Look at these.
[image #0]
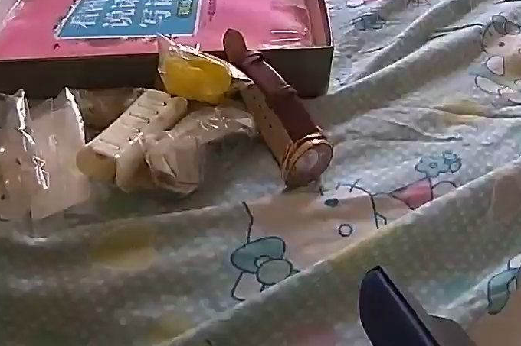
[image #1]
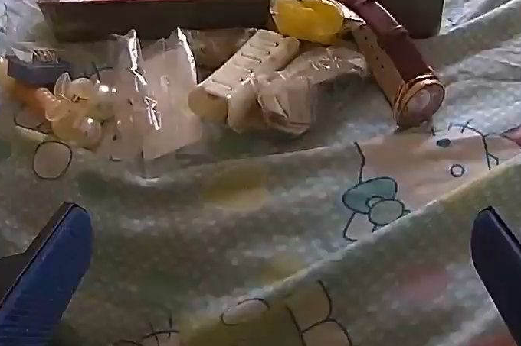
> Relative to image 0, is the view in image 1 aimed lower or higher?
lower
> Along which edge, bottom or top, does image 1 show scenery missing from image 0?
bottom
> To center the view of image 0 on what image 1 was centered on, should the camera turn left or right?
left
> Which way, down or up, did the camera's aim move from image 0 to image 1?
down
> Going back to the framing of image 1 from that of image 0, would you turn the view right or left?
left
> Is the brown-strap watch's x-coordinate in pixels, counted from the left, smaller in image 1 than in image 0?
no
